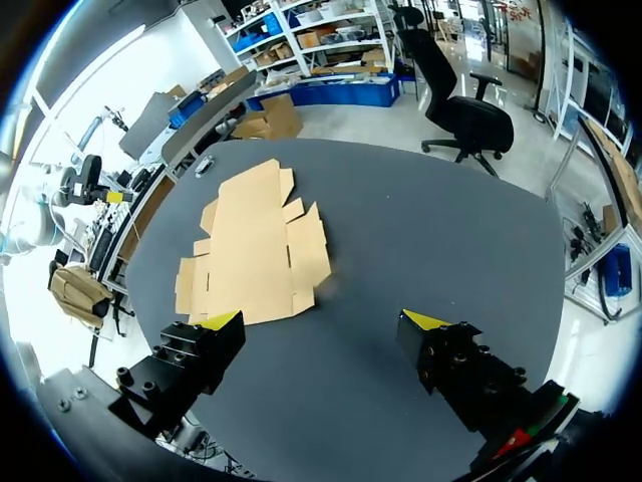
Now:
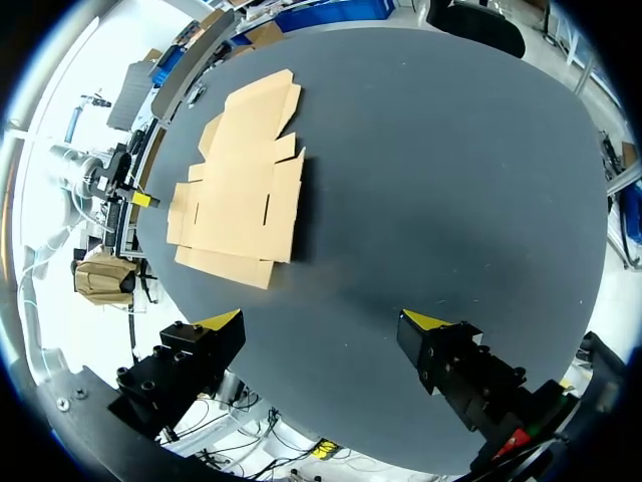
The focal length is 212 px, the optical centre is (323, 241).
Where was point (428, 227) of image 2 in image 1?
[376, 355]
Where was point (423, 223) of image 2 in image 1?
[372, 352]
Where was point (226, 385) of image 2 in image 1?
[184, 434]
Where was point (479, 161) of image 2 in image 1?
[430, 302]
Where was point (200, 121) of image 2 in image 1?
[203, 198]
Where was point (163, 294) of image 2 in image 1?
[133, 330]
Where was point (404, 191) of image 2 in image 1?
[362, 325]
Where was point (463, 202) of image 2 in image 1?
hidden
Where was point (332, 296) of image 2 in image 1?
[296, 393]
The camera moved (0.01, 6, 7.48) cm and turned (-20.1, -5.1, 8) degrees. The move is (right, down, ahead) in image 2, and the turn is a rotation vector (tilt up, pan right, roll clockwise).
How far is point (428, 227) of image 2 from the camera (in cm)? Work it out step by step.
In image 1: (376, 355)
Lens distortion: too large to triangulate
Depth ~ 19.5 cm
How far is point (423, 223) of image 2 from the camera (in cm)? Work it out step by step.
In image 1: (372, 352)
Lens distortion: too large to triangulate
Depth ~ 19.8 cm
